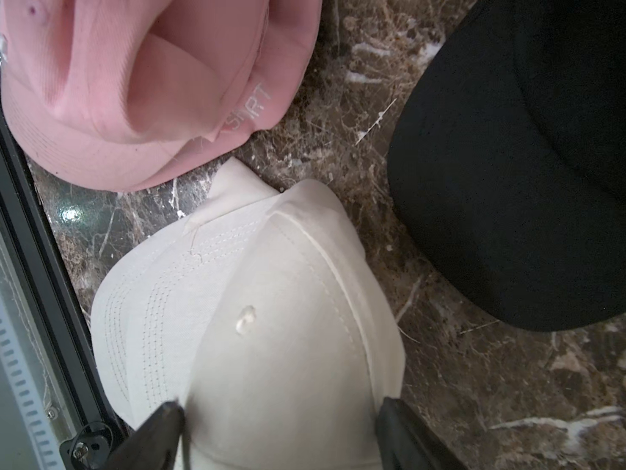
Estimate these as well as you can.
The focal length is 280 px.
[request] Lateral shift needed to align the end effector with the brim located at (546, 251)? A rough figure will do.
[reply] 14 centimetres right
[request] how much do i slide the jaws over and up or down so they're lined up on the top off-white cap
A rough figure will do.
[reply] 1 centimetre left / 3 centimetres up
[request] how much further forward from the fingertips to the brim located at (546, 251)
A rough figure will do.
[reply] 8 centimetres
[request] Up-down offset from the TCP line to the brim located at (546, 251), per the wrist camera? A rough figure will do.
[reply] 2 centimetres up
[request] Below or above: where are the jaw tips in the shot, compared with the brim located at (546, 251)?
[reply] below
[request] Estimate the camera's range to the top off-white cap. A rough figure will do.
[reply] 9 centimetres
